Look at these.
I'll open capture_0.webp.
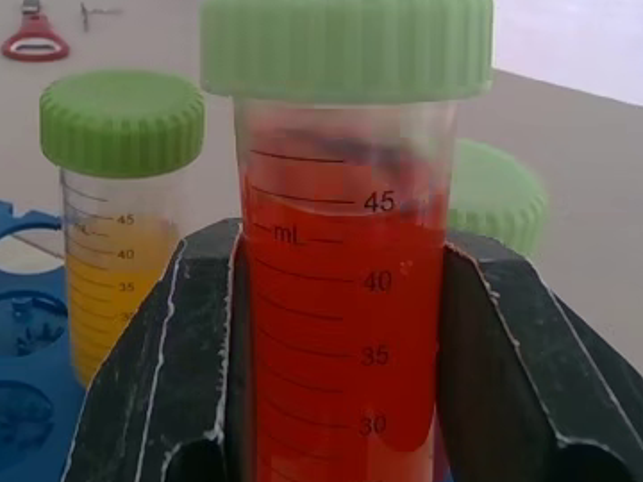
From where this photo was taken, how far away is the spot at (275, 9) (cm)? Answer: 6.8
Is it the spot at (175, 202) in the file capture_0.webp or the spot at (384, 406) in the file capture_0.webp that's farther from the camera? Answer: spot at (175, 202) in the file capture_0.webp
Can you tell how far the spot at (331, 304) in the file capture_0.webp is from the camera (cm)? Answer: 8.0
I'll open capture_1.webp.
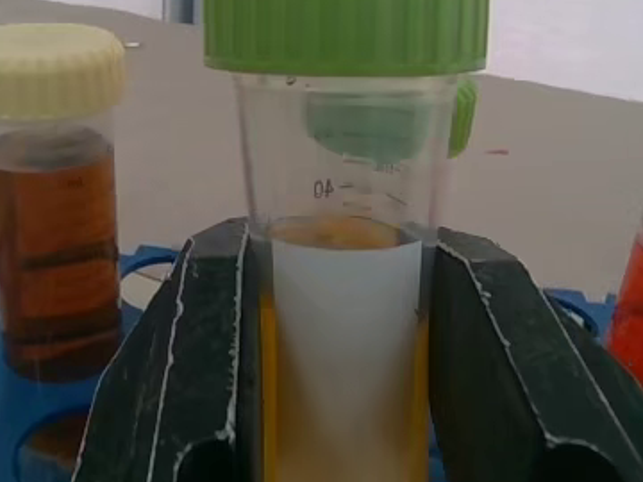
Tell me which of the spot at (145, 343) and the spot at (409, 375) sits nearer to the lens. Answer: spot at (145, 343)
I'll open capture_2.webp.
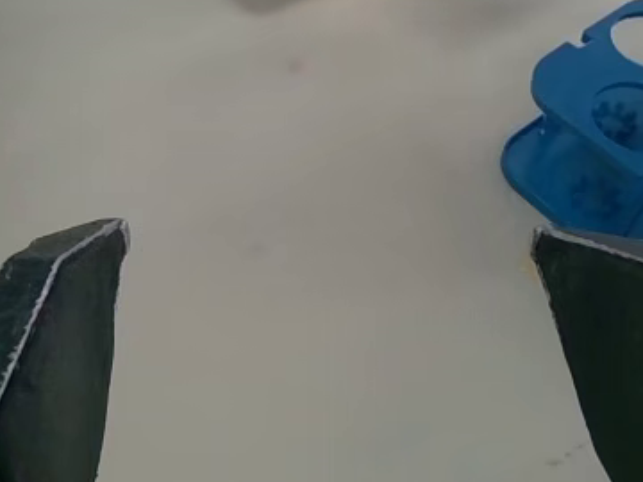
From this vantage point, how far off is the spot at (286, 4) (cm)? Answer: 30.1
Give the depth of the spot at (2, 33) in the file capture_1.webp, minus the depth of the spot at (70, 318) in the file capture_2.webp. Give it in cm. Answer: 6.3
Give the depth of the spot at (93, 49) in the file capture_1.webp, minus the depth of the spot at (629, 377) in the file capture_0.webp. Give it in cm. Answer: 6.8
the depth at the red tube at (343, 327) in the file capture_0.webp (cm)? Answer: 8.1
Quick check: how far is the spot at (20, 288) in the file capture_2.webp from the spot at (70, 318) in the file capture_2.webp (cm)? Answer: 0.7
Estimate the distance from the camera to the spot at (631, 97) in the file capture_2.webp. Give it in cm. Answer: 22.6
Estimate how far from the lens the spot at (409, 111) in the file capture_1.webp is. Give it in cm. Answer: 7.3
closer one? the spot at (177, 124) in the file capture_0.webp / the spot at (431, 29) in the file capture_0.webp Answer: spot at (431, 29) in the file capture_0.webp
